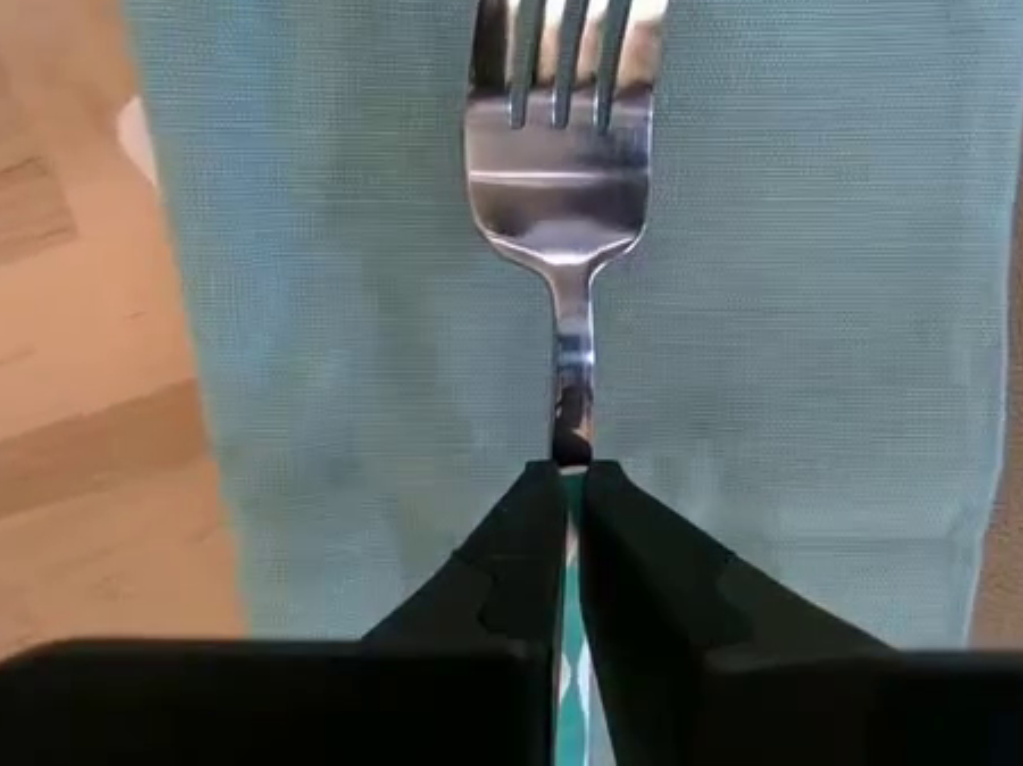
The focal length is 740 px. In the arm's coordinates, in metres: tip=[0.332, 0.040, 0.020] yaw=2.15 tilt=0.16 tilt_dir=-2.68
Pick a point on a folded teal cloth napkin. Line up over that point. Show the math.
Folded teal cloth napkin: pixel (769, 289)
Going straight down, the gripper lands at: (534, 455)
Gap right in the image ≈ 0.039 m
Gap up in the image ≈ 0.028 m
Image right, in the arm's axes = (cos(yaw), sin(yaw)) = (cos(2.15), sin(2.15)) = (-0.547, 0.837)
Image up, in the arm's axes = (-sin(yaw), cos(yaw)) = (-0.837, -0.547)
Move = gap right × image right + gap up × image up = 0.039 × (-0.547, 0.837) + 0.028 × (-0.837, -0.547) = (-0.045, 0.017) m
Target = tip + move = (0.332, 0.040) + (-0.045, 0.017) = (0.287, 0.057) m
Length of the move = √((-0.045)² + 0.017²) = 0.048 m
Lined up before the move (within 0.02 m)? 0.048 ≥ 0.02, so no
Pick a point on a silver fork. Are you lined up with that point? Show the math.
Silver fork: pixel (567, 164)
Going straight down, the gripper lands at: (534, 455)
Gap right in the image ≈ 0.002 m
Gap up in the image ≈ 0.047 m
Image right, in the arm's axes = (cos(yaw), sin(yaw)) = (cos(2.15), sin(2.15)) = (-0.547, 0.837)
Image up, in the arm's axes = (-sin(yaw), cos(yaw)) = (-0.837, -0.547)
Move = gap right × image right + gap up × image up = 0.002 × (-0.547, 0.837) + 0.047 × (-0.837, -0.547) = (-0.040, -0.024) m
Target = tip + move = (0.332, 0.040) + (-0.040, -0.024) = (0.292, 0.016) m
Length of the move = √((-0.040)² + (-0.024)²) = 0.047 m
Lined up (within 0.02 m)? 0.047 ≥ 0.02, so no
